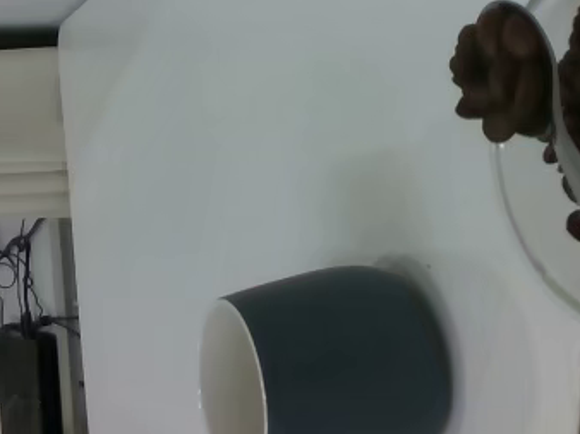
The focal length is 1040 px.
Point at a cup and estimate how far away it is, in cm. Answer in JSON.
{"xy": [323, 364], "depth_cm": 40.6}
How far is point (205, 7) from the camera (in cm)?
66.4
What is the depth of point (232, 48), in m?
0.628
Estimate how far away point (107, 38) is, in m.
0.864
